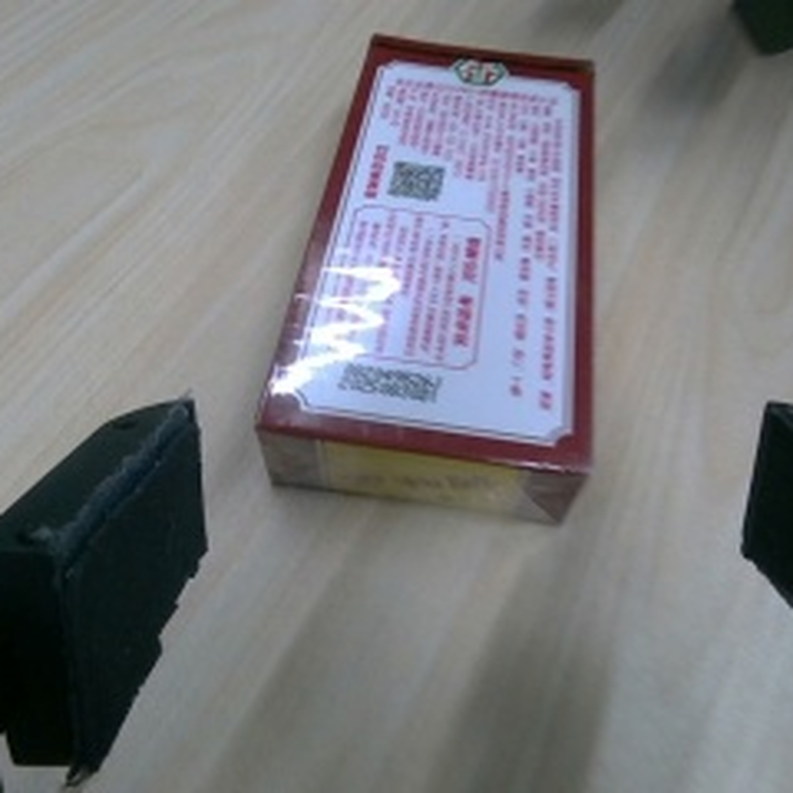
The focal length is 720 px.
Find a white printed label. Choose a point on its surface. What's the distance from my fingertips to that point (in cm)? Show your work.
Where the fingertips would meet: at (474, 444), depth ≈ 11.4 cm
White printed label: at (434, 341), depth ≈ 13.5 cm
Forward = object depth − fingertip depth = 13.5 − 11.4 = 2.1 cm
Right of the fingertips ≈ -0.6 cm
Down from the fingertips ≈ -1.8 cm
Distance = √(forward² + right² + down²) = √(2.1² + (-0.6)² + (-1.8)²) = 2.8 cm
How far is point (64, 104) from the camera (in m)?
0.20
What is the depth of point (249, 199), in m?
0.18
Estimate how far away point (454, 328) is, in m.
0.14
